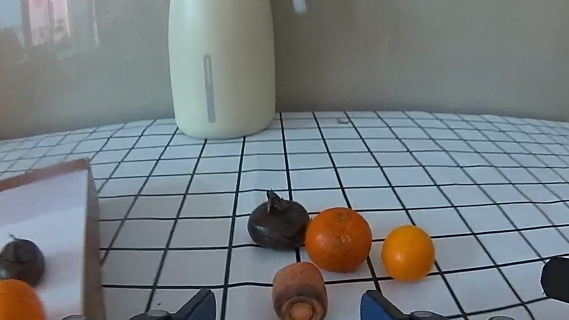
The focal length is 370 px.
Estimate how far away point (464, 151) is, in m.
0.406
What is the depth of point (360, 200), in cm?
30.9
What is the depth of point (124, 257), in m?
0.244
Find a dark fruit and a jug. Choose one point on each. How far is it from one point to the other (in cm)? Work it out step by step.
Dark fruit: at (279, 221), depth ~ 24.2 cm
Jug: at (219, 28), depth ~ 36.2 cm
Difference across the image ~ 21.9 cm
Depth difference = 36.2 - 24.2 = 12.0 cm
Total distance = sqrt(difference across the image**2 + depth difference**2) = sqrt(21.9**2 + 12.0**2) = 25.0 cm
